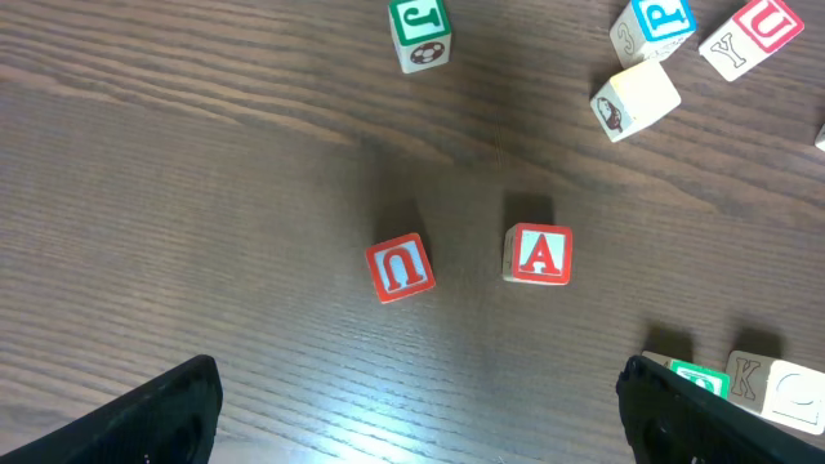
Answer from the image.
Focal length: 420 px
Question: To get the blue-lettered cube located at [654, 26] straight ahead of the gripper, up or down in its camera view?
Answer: up

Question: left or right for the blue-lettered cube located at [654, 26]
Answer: right

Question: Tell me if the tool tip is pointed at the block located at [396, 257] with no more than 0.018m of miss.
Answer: no

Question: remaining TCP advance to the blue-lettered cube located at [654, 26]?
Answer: 0.189m

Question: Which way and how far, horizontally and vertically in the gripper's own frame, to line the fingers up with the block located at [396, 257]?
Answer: left by 0.009m and down by 0.035m

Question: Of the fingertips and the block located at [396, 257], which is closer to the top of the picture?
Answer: the block located at [396, 257]

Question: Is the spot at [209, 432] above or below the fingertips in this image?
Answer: below

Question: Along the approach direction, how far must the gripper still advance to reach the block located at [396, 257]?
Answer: 0.119m

